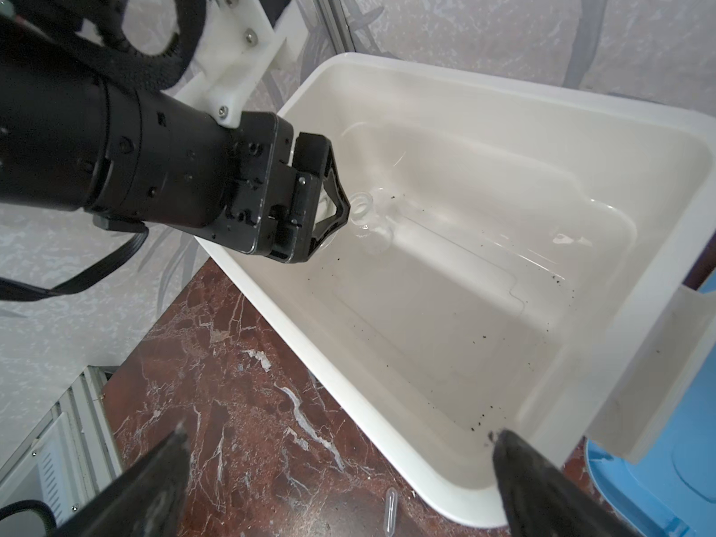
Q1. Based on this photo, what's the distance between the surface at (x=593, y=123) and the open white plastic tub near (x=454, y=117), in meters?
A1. 0.103 meters

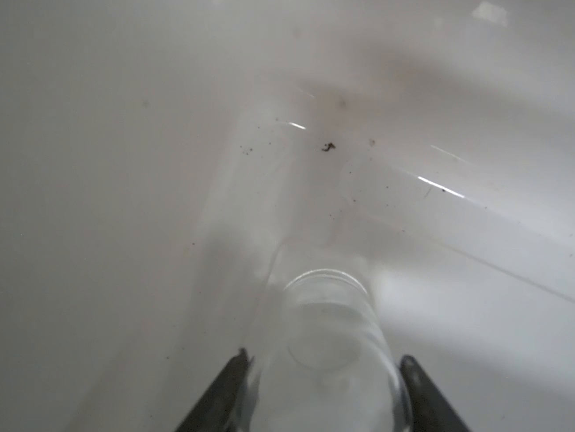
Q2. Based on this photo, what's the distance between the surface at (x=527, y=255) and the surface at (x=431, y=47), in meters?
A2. 0.088 meters

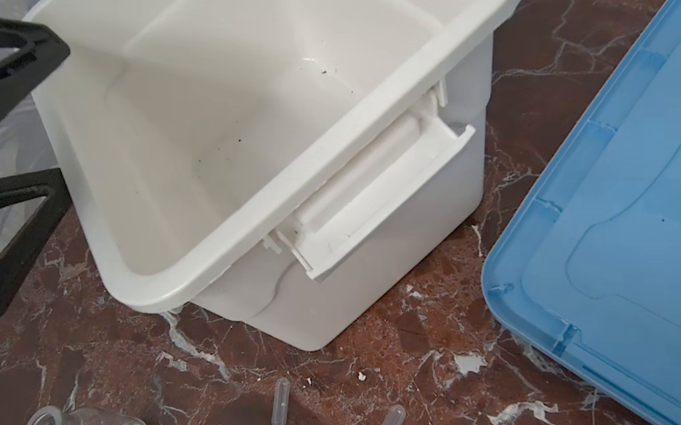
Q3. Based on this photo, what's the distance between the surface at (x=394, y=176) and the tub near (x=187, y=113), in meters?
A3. 0.292 meters

